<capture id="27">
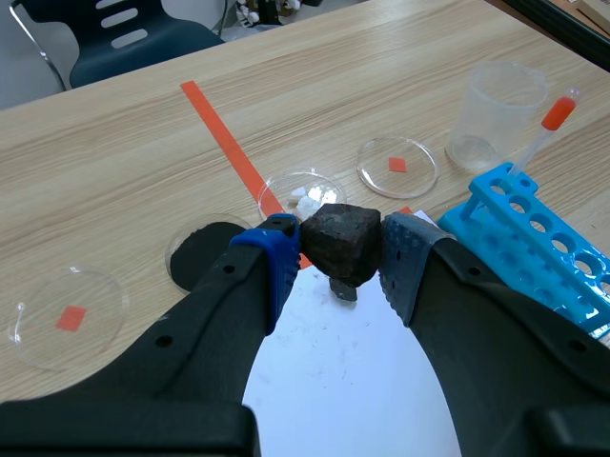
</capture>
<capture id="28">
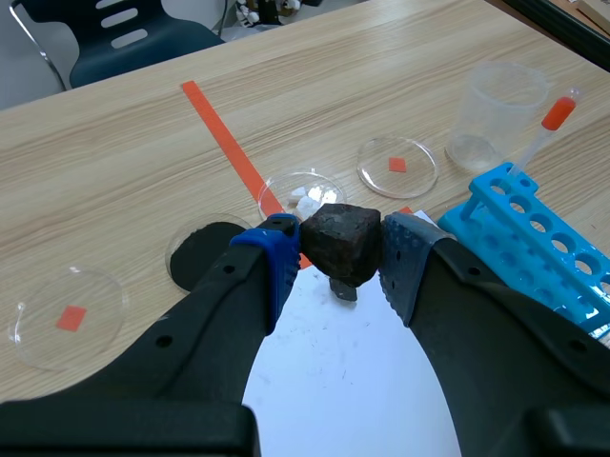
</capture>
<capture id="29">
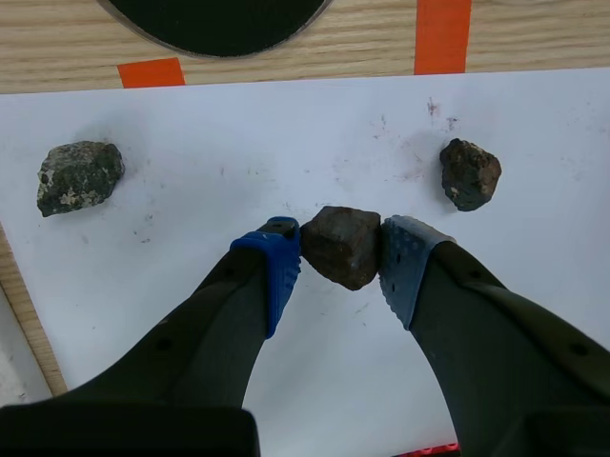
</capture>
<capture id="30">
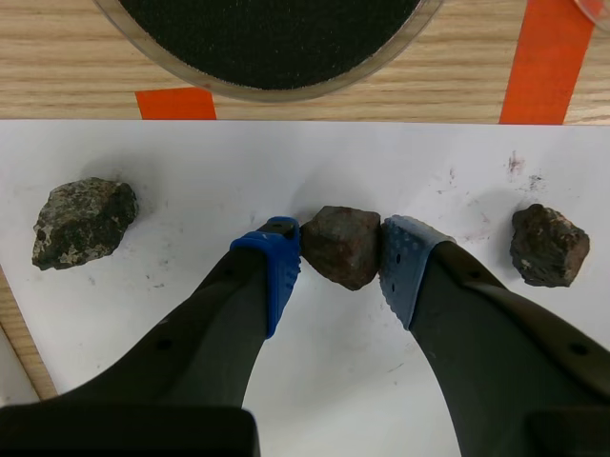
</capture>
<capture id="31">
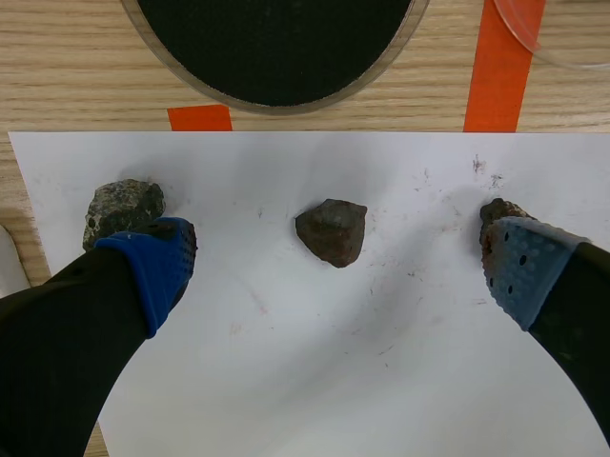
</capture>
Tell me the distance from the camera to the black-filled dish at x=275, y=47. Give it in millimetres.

114 mm

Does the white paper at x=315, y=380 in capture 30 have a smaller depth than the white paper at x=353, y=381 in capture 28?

yep

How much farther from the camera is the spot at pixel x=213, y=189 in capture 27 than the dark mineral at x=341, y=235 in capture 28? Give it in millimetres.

268 mm

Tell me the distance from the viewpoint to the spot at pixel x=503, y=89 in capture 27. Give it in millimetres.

406 mm

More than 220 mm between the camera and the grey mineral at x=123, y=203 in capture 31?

nope

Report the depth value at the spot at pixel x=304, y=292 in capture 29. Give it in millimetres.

165 mm

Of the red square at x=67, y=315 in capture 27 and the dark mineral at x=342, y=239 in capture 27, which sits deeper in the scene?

the red square

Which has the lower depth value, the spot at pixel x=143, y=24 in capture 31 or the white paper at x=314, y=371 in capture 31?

the spot at pixel x=143, y=24 in capture 31

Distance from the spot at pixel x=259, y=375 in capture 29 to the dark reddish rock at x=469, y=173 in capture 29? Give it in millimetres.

129 mm

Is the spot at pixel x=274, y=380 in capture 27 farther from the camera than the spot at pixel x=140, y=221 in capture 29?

yep

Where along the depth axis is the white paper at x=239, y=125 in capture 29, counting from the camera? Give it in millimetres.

134 mm

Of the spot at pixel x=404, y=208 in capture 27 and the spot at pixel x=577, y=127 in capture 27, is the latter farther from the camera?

yep

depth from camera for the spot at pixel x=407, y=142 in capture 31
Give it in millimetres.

133 mm

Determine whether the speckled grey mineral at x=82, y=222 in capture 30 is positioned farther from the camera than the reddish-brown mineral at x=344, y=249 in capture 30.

nope

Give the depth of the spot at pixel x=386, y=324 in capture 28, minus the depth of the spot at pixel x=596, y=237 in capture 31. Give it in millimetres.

168 mm

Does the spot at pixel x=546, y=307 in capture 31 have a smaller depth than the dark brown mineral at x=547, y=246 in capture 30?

yep

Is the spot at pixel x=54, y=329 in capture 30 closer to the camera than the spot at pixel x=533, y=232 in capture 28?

yep

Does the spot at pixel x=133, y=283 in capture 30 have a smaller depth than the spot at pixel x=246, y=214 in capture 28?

yep

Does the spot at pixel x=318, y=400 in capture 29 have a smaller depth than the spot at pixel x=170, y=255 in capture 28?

yep

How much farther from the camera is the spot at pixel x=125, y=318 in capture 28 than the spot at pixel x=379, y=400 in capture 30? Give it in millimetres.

159 mm

